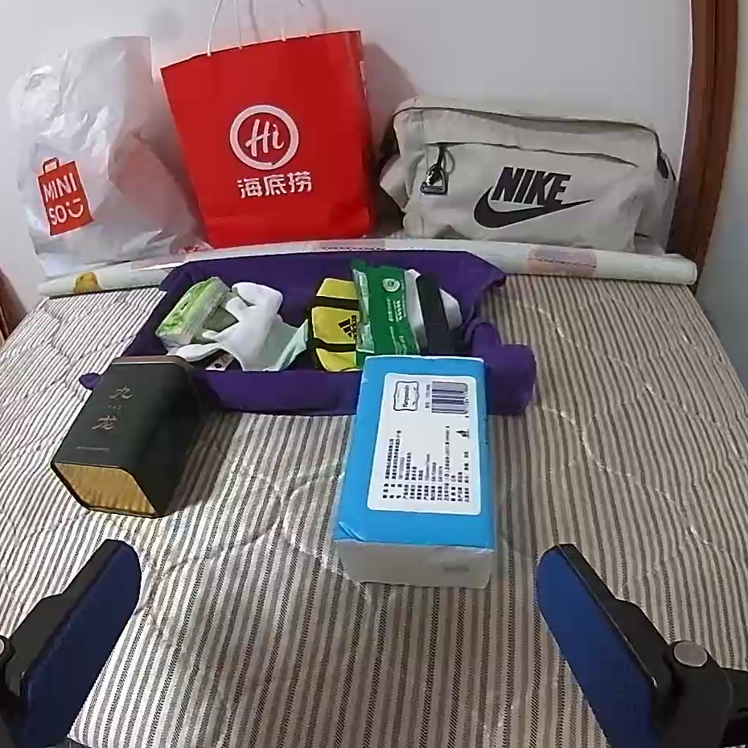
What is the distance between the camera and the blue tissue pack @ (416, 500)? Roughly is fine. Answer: 27 cm
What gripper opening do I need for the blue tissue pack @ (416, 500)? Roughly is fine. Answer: 9 cm
